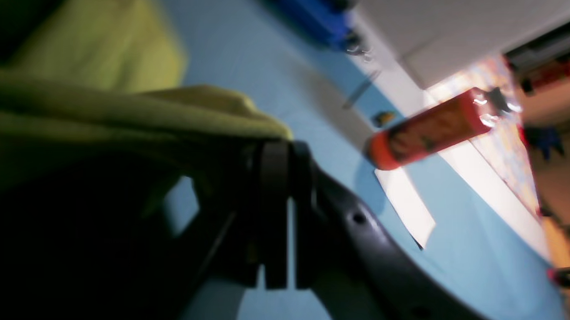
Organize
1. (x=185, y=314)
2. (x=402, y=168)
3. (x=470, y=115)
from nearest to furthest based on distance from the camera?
(x=185, y=314) → (x=470, y=115) → (x=402, y=168)

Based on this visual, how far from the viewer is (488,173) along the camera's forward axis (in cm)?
84.8

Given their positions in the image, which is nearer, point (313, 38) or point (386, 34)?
point (313, 38)

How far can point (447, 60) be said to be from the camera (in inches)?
26.47

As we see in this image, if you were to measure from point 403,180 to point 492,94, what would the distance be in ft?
0.569

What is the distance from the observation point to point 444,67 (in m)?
0.683

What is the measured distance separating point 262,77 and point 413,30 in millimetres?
394

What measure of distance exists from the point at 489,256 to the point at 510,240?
0.590 ft

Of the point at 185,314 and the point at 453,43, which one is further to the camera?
the point at 453,43

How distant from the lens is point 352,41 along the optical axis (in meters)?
0.537

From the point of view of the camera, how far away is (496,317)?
60.0 centimetres

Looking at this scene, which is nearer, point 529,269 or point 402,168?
point 402,168

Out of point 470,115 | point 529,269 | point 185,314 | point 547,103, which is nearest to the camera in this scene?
point 185,314

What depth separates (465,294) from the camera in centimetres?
55.6

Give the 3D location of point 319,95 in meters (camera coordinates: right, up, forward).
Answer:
(0.046, 0.083, 0.456)

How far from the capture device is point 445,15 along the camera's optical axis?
0.610m

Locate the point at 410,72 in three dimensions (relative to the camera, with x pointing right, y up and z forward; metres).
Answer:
(0.254, 0.176, 0.705)

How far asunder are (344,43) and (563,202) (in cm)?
416.2

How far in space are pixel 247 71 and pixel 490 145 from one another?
2.713 feet

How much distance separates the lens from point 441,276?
52.0 centimetres

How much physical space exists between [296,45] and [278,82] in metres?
0.081

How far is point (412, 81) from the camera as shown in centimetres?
70.0

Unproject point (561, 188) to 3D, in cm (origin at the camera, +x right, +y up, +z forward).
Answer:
(286.3, -29.4, 350.8)
